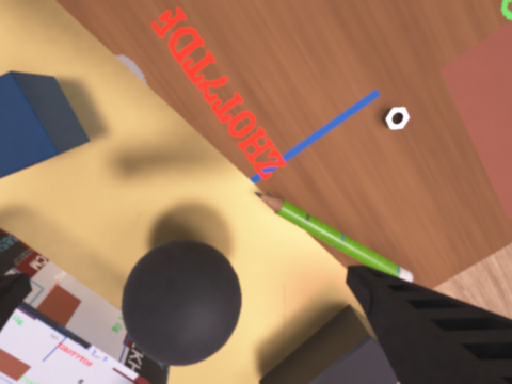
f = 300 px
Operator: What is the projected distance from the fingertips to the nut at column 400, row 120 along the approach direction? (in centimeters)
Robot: roughly 6.7 centimeters
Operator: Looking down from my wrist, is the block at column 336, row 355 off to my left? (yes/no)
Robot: no
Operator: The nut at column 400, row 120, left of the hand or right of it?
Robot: right
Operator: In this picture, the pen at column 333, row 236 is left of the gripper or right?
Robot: right
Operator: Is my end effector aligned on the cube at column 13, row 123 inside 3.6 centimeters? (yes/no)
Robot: no
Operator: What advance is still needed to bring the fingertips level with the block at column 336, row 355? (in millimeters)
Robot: roughly 42 millimeters
